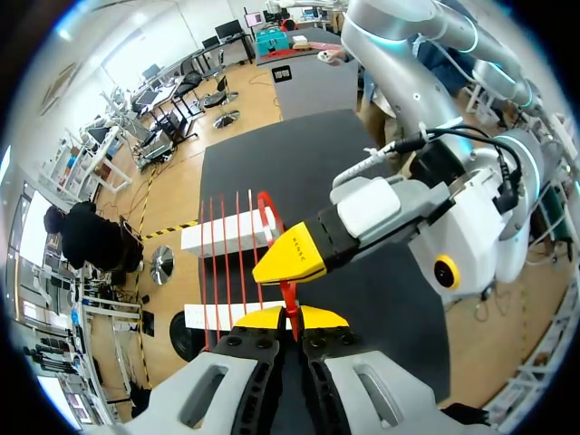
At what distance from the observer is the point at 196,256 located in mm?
1455

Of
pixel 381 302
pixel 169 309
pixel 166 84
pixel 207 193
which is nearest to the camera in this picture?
pixel 381 302

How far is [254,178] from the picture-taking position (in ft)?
2.126

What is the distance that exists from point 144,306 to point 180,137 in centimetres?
218.1

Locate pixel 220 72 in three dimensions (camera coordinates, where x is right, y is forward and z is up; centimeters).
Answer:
(-97.2, 180.4, 199.5)

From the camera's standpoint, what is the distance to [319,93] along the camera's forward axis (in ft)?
4.949

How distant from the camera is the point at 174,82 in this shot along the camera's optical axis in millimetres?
1590

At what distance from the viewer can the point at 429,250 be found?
0.387 feet

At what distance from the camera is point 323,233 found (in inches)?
4.09

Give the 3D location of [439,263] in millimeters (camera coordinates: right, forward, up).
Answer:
(101, 105, -27)

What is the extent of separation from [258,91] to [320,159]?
2546mm

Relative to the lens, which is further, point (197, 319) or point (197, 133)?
point (197, 133)

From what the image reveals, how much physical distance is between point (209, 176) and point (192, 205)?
1.182 meters

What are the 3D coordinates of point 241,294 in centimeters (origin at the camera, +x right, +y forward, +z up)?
(-14.8, 49.8, -19.9)

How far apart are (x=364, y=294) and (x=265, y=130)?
2.376 feet

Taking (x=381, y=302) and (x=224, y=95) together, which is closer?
(x=381, y=302)

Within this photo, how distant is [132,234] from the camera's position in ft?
3.412

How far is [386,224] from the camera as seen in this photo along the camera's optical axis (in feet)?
0.294

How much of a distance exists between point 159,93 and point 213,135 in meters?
0.995

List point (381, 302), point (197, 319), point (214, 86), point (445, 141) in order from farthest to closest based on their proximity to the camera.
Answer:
1. point (214, 86)
2. point (381, 302)
3. point (197, 319)
4. point (445, 141)

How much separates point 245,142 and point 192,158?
166.0 centimetres

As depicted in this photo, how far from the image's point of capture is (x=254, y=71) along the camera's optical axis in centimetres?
278.0

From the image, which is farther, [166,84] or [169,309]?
[166,84]
